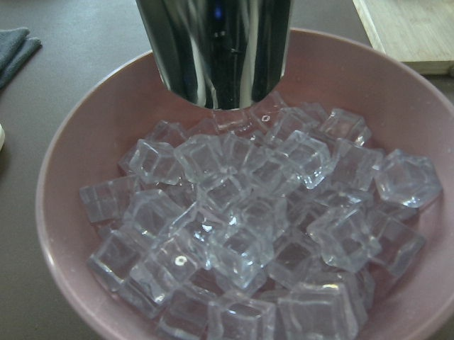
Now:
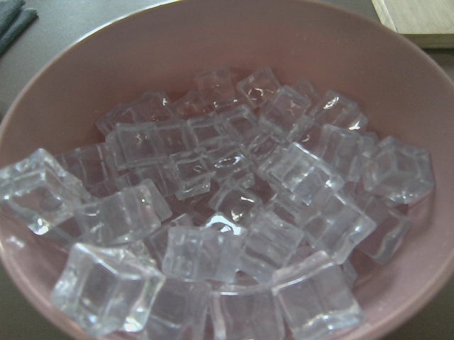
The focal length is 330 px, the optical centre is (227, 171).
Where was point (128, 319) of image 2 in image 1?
out of view
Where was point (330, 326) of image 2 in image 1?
out of view
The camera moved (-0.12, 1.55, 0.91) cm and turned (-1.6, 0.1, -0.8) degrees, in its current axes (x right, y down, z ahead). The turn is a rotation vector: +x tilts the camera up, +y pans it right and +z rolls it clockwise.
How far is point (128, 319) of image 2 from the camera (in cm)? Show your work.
In image 1: out of view, so can't triangulate
Depth by eye ≈ 11.3 cm
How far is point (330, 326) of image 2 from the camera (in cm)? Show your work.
In image 1: out of view, so can't triangulate
Depth by eye ≈ 11.5 cm
